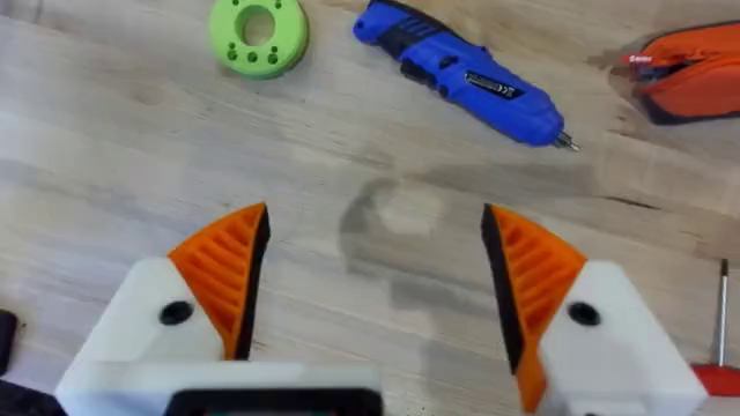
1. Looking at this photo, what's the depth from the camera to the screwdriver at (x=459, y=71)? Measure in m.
The screwdriver at (x=459, y=71) sits about 0.360 metres away.
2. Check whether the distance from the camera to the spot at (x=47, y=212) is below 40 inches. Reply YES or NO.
YES.
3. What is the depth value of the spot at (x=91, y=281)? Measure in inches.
Estimated at 16.9 inches.
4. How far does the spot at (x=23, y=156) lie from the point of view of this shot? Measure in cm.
Looks like 42.6 centimetres.
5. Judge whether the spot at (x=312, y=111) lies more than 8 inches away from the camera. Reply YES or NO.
YES.
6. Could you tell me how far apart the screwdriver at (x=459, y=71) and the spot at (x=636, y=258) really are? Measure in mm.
Around 244 millimetres, point to point.
